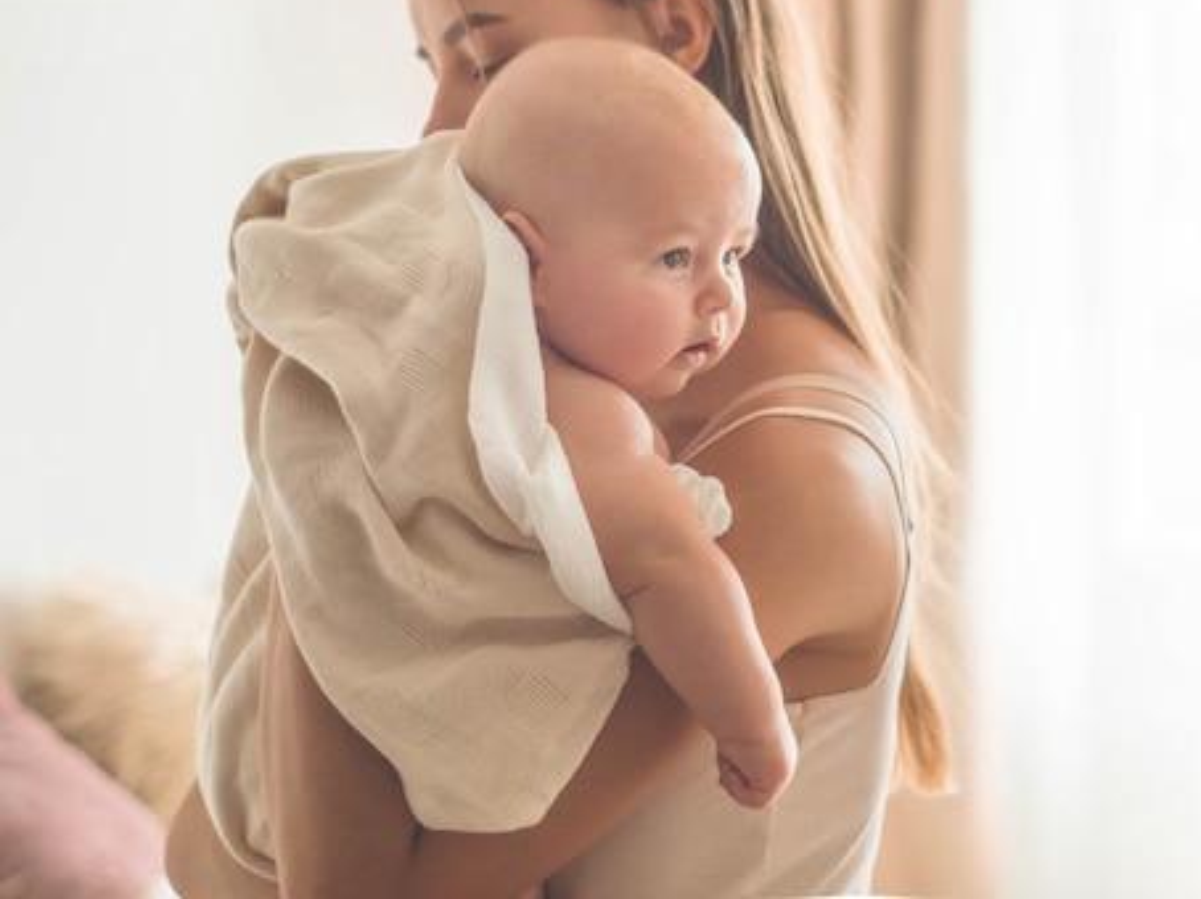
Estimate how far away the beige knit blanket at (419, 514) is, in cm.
95.9
